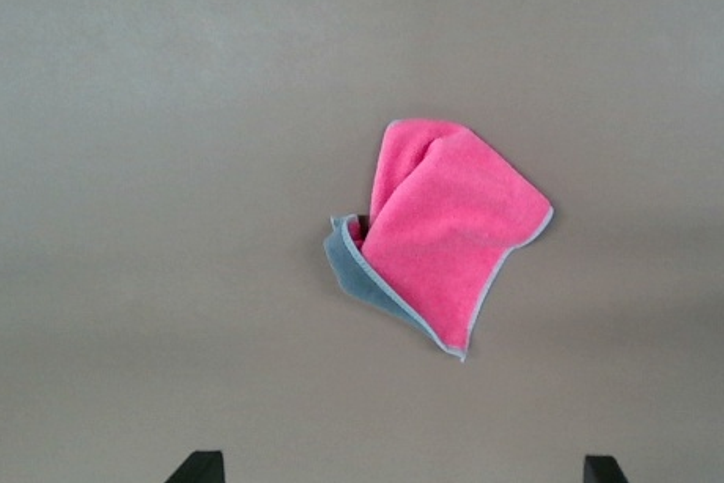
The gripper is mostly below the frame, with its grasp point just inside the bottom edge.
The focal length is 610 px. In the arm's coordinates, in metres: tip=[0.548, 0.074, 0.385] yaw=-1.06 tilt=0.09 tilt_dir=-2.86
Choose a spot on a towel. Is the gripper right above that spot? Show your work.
Towel: pixel (452, 208)
Going straight down, the gripper lands at: (442, 228)
Offset right in the image: about 0.009 m
Offset up in the image: about 0.018 m
Image right, in the arm's axes = (cos(yaw), sin(yaw)) = (cos(-1.06), sin(-1.06)) = (0.489, -0.872)
Image up, in the arm's axes = (-sin(yaw), cos(yaw)) = (0.872, 0.489)
Move = offset right * image right + offset up * image up = 0.009 * (0.489, -0.872) + 0.018 * (0.872, 0.489) = (0.020, 0.001) m
Target = tip + move = (0.548, 0.074) + (0.020, 0.001) = (0.568, 0.075) m
Length of the move = sqrt(0.020^2 + 0.001^2) = 0.02002 m
Lined up (within 0.02 m)? 0.02002 >= 0.02, so no
